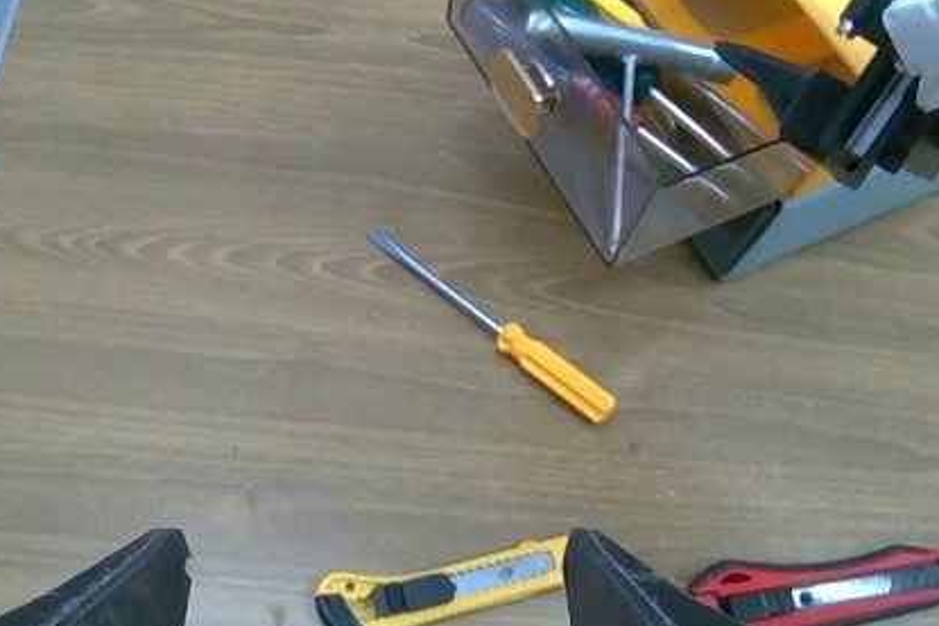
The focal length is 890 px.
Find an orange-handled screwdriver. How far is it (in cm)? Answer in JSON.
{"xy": [517, 344], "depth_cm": 44.8}
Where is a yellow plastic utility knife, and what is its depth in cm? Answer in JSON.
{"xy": [360, 606], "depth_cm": 39.6}
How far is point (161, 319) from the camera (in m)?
0.445
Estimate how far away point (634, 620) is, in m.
0.104
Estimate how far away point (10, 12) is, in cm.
50.6
